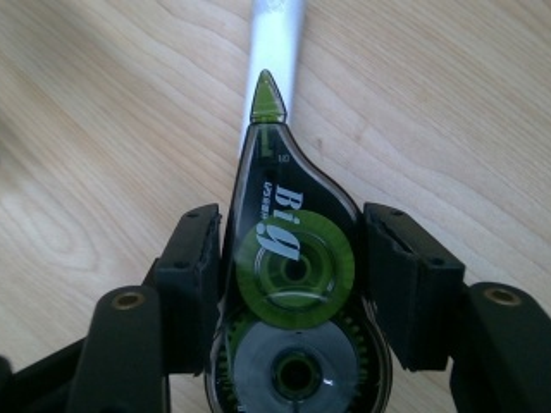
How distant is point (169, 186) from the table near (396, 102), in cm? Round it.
11 centimetres
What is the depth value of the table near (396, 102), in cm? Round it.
17 centimetres
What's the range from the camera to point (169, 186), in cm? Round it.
16 centimetres
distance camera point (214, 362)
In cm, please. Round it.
9 centimetres
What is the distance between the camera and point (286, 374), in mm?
87 millimetres
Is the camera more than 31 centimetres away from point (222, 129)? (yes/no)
no
